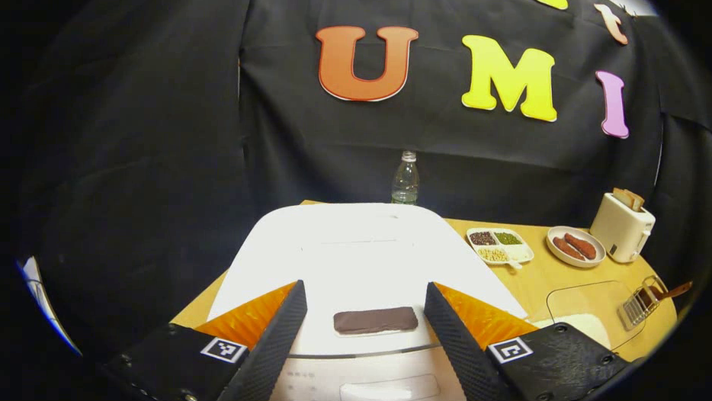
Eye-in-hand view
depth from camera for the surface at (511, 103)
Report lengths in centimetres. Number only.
56.5
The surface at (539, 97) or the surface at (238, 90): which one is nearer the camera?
surface at (539, 97)
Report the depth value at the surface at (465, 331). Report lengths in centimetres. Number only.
8.9
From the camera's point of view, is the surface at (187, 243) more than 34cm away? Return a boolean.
True
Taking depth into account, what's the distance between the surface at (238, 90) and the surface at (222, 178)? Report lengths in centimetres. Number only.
34.7
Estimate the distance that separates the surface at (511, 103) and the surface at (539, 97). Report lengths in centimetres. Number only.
11.2
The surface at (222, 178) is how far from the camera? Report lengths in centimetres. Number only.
72.9
